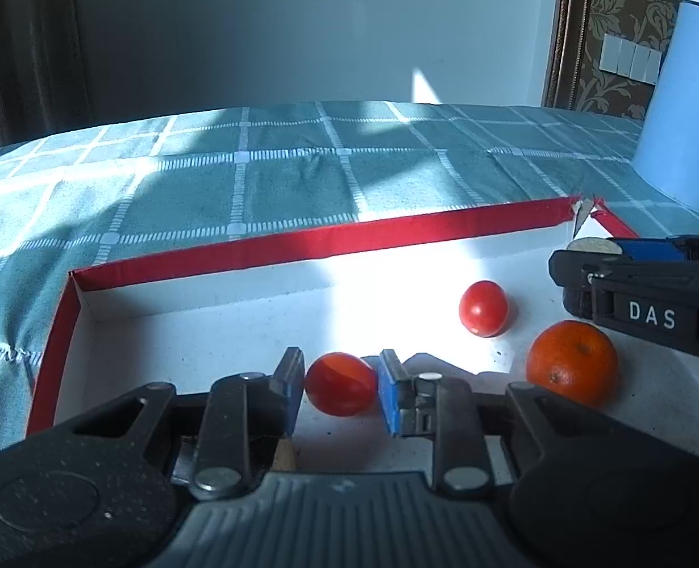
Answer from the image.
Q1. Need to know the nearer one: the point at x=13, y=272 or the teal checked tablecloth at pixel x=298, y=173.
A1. the point at x=13, y=272

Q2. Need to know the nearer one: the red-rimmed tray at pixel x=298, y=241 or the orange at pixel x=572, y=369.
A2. the orange

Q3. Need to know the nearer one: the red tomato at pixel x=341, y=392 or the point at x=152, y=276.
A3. the red tomato at pixel x=341, y=392

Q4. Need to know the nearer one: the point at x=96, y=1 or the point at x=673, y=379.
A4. the point at x=673, y=379

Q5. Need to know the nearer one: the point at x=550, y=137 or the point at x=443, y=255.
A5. the point at x=443, y=255

